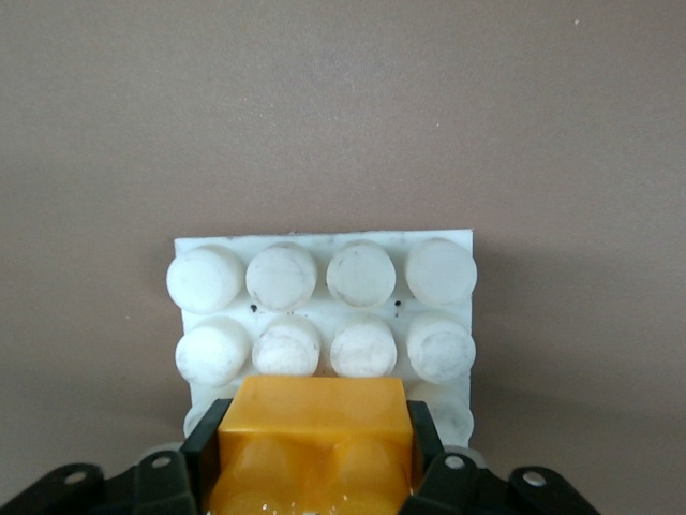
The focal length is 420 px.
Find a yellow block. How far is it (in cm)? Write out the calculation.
Location: (314, 424)
Edges: (218, 445), (419, 445)
Apparent size = 419 - 218 = 201 px
Actual size ≈ 6.3 cm
Distance = focal length × actual size / apparent size = 420 × 6.3 / 201 = 13.2 cm
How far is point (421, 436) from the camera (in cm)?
12.9
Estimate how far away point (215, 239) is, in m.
0.18
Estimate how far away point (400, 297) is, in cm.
18.3
